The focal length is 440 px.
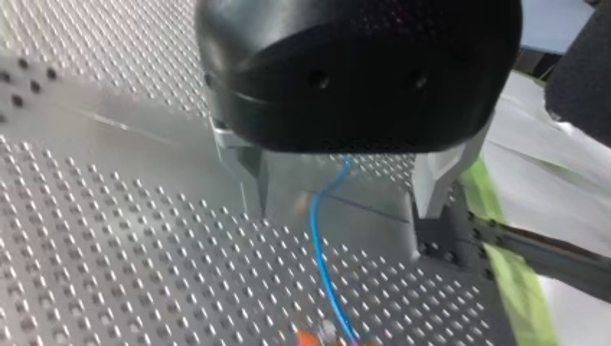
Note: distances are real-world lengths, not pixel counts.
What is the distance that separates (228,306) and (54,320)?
0.116 metres

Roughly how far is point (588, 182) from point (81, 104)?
0.759 metres

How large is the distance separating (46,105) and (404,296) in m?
0.390

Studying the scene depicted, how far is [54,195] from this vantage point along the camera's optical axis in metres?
0.358

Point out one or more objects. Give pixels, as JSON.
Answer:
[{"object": "orange-tabbed clip", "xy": [310, 336]}]

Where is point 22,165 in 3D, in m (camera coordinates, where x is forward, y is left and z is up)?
(0.370, 0.243, 0.018)

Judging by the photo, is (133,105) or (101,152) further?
(133,105)

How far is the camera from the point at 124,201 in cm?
37.8

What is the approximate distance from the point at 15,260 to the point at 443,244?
0.385 meters

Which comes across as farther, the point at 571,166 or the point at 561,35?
the point at 561,35

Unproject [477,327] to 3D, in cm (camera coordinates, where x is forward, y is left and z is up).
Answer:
(40.3, -15.3, -12.9)

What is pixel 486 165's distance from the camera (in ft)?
2.127

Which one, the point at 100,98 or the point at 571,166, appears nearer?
the point at 100,98

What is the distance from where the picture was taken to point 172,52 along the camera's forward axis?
586 mm

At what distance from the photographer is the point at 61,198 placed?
35.8 cm

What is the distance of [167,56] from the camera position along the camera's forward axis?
1.891 ft

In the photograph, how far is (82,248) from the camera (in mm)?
332

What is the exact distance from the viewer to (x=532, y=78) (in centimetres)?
108.3
